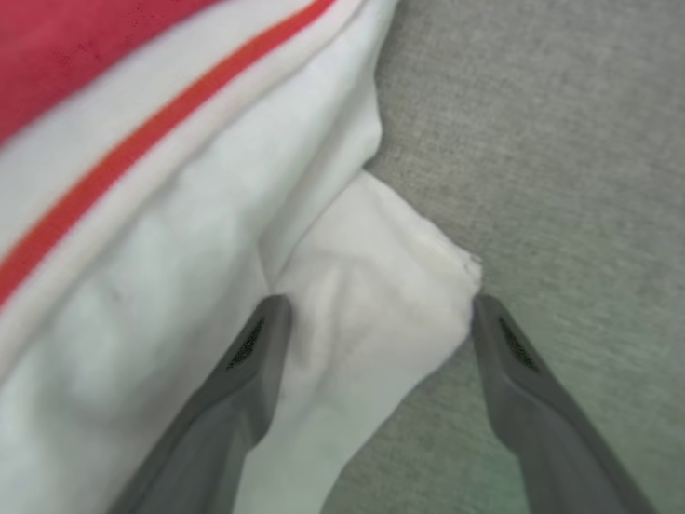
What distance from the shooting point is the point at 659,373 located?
0.098 metres

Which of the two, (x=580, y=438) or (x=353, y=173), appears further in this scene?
(x=353, y=173)

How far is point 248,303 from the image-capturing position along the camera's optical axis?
0.339 feet

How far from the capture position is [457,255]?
10.1 cm

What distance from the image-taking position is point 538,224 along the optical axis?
0.101 metres

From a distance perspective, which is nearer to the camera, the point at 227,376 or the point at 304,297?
the point at 227,376

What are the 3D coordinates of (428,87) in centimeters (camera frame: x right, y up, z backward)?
(2.0, 3.9, -10.5)

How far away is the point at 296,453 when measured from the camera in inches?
4.13

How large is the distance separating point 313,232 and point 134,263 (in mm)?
37

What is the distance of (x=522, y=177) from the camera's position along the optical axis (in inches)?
4.02

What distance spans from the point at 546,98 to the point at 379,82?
0.127 ft

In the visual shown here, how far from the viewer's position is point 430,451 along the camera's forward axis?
0.103 meters

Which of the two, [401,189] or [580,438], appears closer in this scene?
[580,438]

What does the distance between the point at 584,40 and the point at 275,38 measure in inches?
2.77

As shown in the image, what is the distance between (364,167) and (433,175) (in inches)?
0.62

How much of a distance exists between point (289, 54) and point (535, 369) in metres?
0.079

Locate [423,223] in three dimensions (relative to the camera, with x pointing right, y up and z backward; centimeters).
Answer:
(1.9, 0.8, -10.3)

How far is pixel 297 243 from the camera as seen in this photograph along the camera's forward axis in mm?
106

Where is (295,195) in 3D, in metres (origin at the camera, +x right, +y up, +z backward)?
(-0.010, 0.014, -0.102)

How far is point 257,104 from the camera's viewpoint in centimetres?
9.5

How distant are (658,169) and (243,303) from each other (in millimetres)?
99
